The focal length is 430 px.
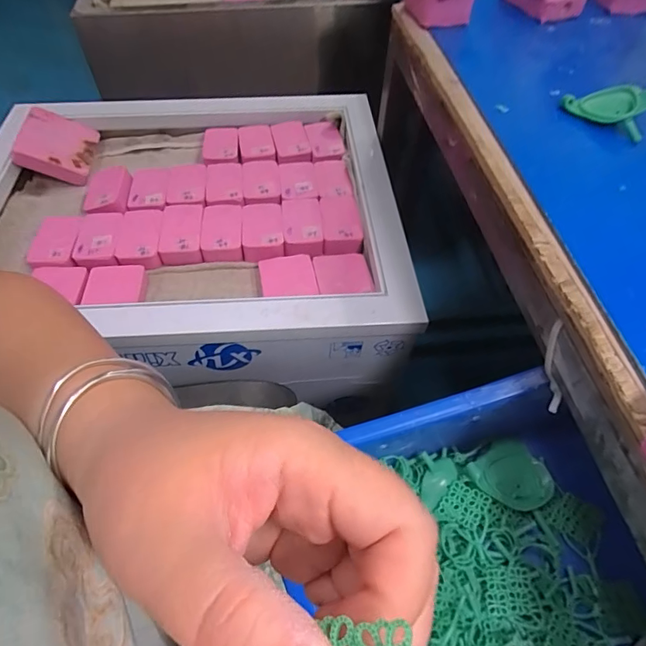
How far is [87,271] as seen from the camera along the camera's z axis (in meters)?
0.46

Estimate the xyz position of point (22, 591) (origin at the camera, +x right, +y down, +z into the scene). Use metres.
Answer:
(-0.083, 0.074, 0.116)

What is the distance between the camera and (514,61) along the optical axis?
0.37 metres

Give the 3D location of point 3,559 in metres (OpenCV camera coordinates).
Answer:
(-0.089, 0.066, 0.117)

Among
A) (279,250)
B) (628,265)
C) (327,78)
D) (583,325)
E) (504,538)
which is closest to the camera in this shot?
(583,325)

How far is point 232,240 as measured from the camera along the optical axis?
1.566 ft

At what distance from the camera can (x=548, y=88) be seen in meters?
0.34

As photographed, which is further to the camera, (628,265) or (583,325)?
(628,265)

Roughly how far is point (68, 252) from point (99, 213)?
64 mm

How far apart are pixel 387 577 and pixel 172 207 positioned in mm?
482

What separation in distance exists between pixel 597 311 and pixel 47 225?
1.747ft

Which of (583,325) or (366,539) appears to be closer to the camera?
(366,539)

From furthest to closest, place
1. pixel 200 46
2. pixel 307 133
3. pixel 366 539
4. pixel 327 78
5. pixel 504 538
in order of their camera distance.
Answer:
pixel 327 78
pixel 200 46
pixel 307 133
pixel 504 538
pixel 366 539

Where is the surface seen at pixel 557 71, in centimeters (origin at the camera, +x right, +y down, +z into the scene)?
(19.0, -20.5, 36.2)

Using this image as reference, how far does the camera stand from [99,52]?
30.80 inches

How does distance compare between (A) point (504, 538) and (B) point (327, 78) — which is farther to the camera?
(B) point (327, 78)

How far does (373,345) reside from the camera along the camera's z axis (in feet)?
1.45

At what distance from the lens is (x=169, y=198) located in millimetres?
507

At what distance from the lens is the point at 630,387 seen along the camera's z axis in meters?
0.21

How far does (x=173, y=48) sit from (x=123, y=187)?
1.353ft

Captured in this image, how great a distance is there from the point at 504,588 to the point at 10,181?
671 millimetres

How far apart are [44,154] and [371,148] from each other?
0.41m

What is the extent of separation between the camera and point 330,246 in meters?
0.49
